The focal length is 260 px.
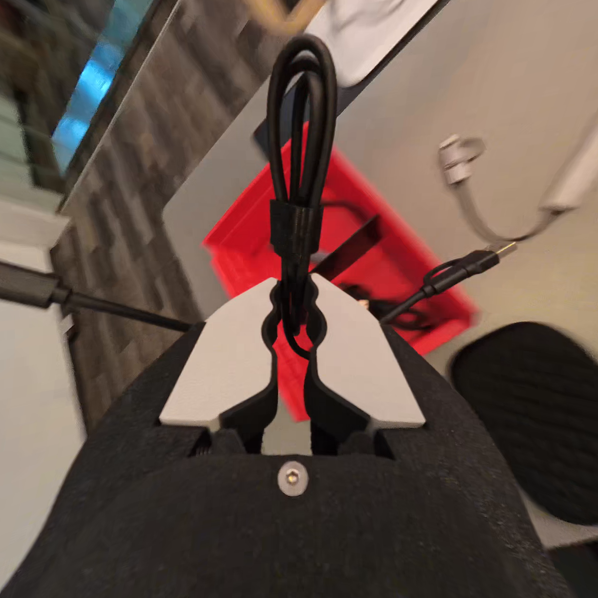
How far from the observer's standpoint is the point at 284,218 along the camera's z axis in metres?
0.11

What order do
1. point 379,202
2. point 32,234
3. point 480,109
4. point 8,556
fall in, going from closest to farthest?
point 379,202, point 480,109, point 8,556, point 32,234

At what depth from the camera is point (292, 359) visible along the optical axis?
0.35 metres

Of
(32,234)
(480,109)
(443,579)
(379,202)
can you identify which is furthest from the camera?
(32,234)

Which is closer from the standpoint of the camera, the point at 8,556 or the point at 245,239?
the point at 245,239

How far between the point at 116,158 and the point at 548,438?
2921 mm

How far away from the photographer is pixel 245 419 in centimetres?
6.8

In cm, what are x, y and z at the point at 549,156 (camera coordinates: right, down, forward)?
(27.1, -15.5, 28.2)

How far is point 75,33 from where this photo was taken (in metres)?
2.70

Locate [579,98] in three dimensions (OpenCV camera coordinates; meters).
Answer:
(0.293, -0.211, 0.273)

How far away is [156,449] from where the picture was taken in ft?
0.19

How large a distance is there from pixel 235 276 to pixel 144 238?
1876mm

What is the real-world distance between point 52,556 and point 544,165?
43.3 cm

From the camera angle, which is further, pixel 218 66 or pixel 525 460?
pixel 218 66

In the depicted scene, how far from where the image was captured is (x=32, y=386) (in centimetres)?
194.4

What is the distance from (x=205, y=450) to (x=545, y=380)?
0.34 metres

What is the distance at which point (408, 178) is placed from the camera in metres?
0.35

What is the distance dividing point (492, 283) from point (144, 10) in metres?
3.16

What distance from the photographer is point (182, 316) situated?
1.63 metres

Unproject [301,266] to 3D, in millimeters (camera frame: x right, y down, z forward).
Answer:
(1, -15, 121)

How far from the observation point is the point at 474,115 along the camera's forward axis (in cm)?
31.6

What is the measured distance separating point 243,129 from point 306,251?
497mm

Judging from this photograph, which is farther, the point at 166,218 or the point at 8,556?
the point at 8,556
